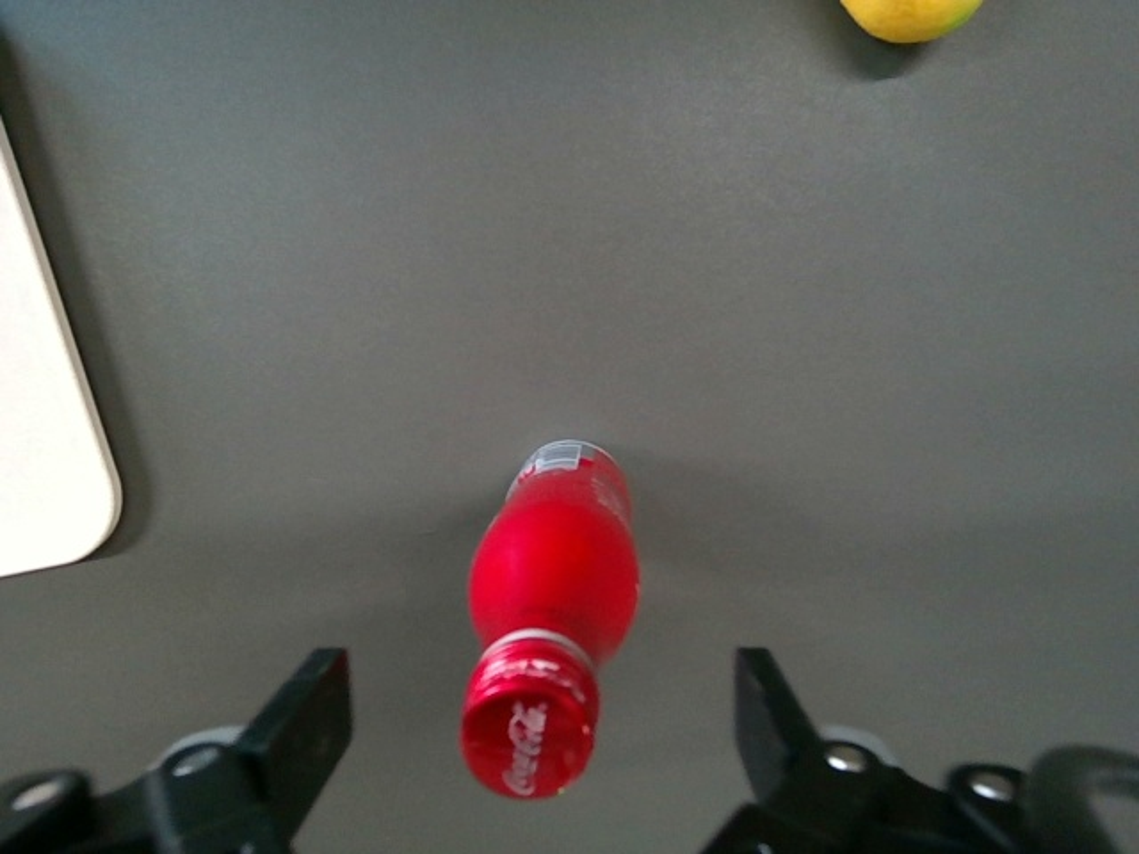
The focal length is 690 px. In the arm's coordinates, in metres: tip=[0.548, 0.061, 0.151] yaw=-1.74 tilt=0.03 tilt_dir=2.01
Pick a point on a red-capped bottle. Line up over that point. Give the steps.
Red-capped bottle: at (549, 605)
Where the gripper would land: (534, 663)
Gap right in the picture ~ 0.003 m
Gap up in the picture ~ 0.012 m
Picture right, in the arm's axes = (cos(yaw), sin(yaw)) = (cos(-1.74), sin(-1.74)) = (-0.168, -0.986)
Picture up, in the arm's axes = (-sin(yaw), cos(yaw)) = (0.986, -0.168)
Move = gap right * picture right + gap up * picture up = 0.003 * (-0.168, -0.986) + 0.012 * (0.986, -0.168) = (0.011, -0.005) m
Target = tip + move = (0.548, 0.061) + (0.011, -0.005) = (0.559, 0.056) m
Distance to move = sqrt(0.011**2 + (-0.005)**2) = 0.012 m
Lined up already (within 0.02 m)? 0.012 < 0.02, so yes
